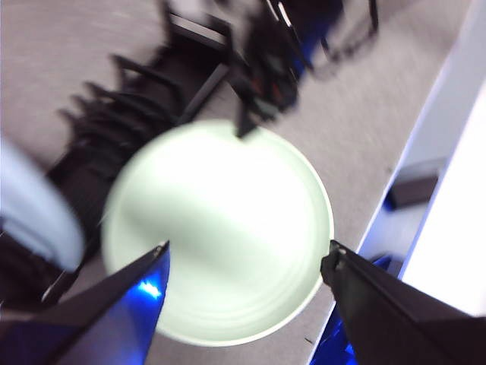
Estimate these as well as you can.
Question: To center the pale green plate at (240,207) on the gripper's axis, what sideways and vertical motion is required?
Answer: In the tool frame, pointing the fingers straight at the pale green plate at (240,207) calls for a shift of 0.8 cm left and 6.6 cm down.

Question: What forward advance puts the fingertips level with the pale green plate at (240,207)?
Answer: Along the tool axis, the pale green plate at (240,207) sits beyond the tool tip by 18.6 cm.

